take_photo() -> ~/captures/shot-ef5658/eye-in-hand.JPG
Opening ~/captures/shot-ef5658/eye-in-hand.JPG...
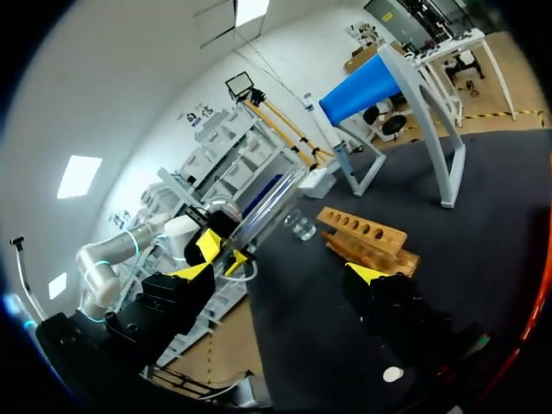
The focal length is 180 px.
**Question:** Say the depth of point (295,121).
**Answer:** 2477 mm.

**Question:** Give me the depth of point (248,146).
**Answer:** 1756 mm.

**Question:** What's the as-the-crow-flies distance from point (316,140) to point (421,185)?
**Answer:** 2444 mm.

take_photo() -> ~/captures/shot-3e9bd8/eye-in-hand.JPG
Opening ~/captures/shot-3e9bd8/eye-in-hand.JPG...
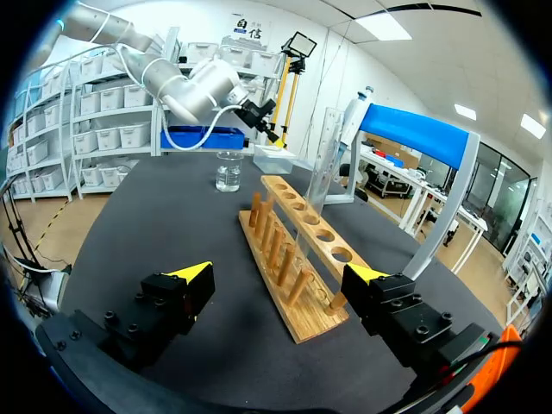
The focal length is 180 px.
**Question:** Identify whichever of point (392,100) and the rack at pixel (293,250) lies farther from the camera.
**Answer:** Point (392,100).

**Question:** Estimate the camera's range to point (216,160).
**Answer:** 615 mm.

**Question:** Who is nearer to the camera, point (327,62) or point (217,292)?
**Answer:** Point (217,292).

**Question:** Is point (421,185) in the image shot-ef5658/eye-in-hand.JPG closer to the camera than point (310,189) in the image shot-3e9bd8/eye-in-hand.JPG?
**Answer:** No.

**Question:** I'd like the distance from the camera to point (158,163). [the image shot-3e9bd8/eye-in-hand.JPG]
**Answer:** 510 mm.

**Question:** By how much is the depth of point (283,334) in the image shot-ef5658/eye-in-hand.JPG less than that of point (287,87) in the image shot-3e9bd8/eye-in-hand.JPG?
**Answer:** 1799 mm.

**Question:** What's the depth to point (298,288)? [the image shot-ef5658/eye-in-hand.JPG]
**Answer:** 413 mm.

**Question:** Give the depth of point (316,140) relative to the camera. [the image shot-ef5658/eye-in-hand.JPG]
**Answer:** 2576 mm.

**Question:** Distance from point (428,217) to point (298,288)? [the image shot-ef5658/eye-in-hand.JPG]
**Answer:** 333 mm.

